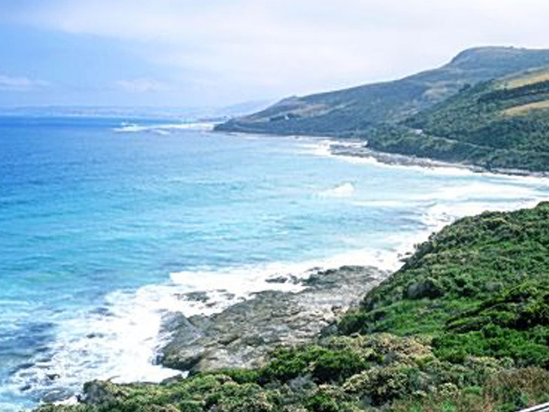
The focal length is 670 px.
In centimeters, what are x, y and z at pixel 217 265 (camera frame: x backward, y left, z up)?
(-5352, 446, -480)

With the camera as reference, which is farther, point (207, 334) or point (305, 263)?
point (305, 263)

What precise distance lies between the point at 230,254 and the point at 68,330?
69.4 feet

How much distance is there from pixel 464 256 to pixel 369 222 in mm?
26922

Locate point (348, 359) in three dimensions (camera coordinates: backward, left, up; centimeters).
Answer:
(-2328, -265, -544)

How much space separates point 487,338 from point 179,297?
24247mm

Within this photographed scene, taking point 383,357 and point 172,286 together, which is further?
point 172,286

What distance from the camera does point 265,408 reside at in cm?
1928

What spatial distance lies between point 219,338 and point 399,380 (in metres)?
17.2

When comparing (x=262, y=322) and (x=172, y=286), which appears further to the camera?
(x=172, y=286)

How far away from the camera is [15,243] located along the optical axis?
6079 cm

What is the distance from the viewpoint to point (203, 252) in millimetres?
58096

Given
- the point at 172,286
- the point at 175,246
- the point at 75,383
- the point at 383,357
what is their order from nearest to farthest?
the point at 383,357
the point at 75,383
the point at 172,286
the point at 175,246

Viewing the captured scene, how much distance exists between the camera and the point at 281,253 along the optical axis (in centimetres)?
5724

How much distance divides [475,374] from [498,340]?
161 inches

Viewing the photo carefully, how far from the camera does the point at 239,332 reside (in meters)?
36.8

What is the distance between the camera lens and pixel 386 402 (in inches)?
765

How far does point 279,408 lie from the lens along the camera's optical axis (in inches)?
768

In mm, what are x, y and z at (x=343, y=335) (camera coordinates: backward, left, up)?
(-33507, -3542, -6586)

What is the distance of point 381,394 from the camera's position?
1991 cm

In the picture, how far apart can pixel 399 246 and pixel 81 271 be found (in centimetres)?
2658

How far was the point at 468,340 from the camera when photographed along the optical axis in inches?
990

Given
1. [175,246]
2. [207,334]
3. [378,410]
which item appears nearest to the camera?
[378,410]
